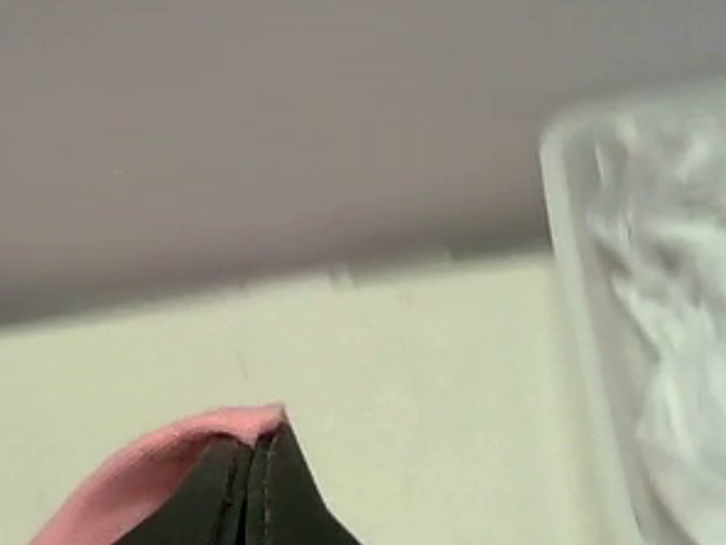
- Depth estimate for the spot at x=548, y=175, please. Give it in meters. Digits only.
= 0.631
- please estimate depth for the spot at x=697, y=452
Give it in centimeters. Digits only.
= 52.7
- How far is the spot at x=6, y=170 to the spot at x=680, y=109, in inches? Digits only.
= 18.9
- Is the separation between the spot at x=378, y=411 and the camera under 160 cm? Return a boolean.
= true
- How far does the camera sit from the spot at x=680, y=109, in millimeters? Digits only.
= 649
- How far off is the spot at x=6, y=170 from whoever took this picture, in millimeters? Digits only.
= 712
